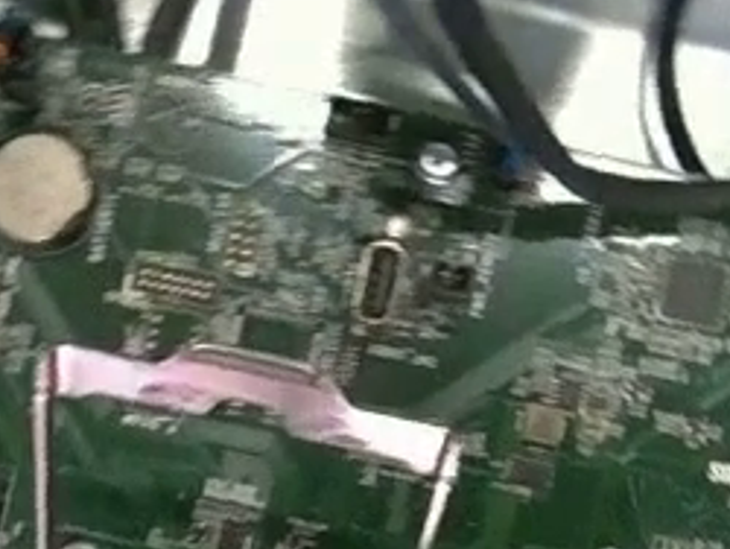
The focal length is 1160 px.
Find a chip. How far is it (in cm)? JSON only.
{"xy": [693, 299], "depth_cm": 21.3}
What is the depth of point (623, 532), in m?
0.211
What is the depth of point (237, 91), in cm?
21.7
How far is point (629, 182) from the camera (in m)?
0.204
